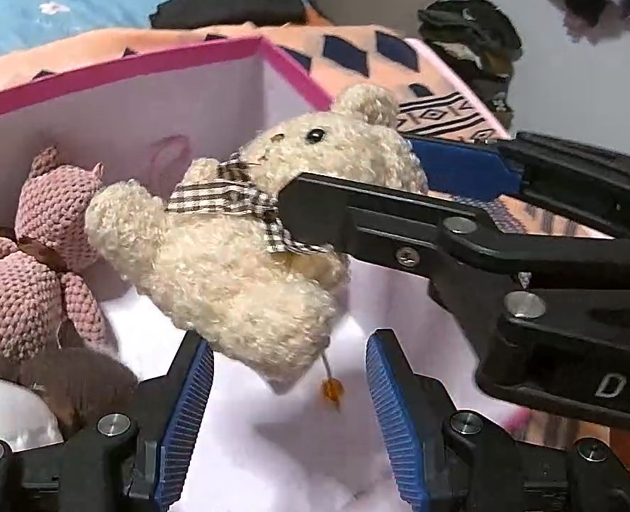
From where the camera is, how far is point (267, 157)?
12.2cm

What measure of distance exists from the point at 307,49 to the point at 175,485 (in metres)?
0.444

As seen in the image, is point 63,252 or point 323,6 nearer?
point 63,252

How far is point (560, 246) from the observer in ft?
0.257

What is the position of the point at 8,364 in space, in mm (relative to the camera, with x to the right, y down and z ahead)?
(-127, 48, 146)

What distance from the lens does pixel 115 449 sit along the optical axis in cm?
7.0

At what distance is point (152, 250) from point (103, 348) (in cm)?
11.4

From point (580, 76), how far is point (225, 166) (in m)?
1.565

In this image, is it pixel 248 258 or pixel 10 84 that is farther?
pixel 10 84

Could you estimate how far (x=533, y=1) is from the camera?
1242 mm

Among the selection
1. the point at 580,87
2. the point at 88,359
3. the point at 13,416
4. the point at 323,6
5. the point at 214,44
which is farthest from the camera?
the point at 323,6

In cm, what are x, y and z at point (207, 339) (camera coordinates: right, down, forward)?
(-2.8, 2.2, 11.1)

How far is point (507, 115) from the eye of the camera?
4.885 ft

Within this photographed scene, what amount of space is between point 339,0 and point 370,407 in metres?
2.285

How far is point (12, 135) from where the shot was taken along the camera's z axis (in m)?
0.178

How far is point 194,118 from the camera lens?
0.831 ft

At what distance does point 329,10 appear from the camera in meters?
2.114

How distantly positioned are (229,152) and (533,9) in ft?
4.994

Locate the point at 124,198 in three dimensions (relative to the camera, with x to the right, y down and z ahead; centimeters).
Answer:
(-5.4, -1.6, 11.5)

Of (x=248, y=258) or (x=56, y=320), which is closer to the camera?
(x=248, y=258)

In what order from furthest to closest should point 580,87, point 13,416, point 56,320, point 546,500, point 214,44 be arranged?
1. point 580,87
2. point 214,44
3. point 56,320
4. point 13,416
5. point 546,500

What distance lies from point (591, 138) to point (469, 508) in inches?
63.19

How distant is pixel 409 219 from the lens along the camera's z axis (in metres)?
0.096
